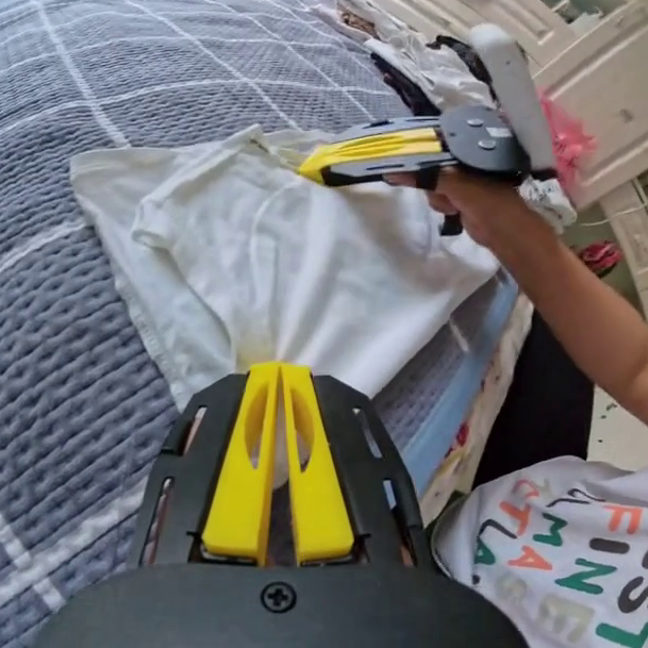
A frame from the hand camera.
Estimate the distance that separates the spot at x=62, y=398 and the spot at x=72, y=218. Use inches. 4.2 inches
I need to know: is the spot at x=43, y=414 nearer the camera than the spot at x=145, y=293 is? yes
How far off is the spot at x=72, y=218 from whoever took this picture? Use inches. 5.1 inches
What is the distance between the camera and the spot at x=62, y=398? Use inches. 3.9 inches
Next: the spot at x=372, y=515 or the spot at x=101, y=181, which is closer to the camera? the spot at x=372, y=515
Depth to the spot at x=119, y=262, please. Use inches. 5.3 inches
